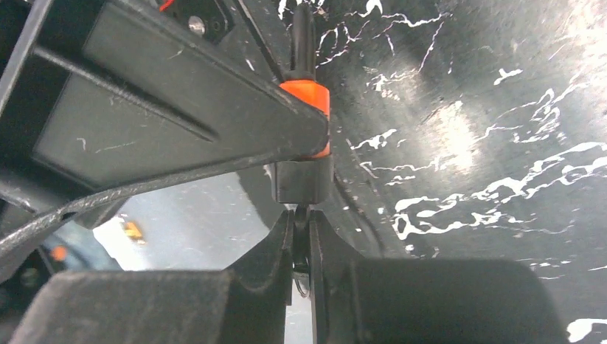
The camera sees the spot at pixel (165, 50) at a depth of 9.2 cm.
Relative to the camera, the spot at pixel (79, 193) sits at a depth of 9.4 cm.
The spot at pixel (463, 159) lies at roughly 24.9 cm from the camera.
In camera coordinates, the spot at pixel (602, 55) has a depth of 18.6 cm.
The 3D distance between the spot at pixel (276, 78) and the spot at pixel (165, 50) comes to 22.4 cm.
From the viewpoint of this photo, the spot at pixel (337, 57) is 26.8 cm away.
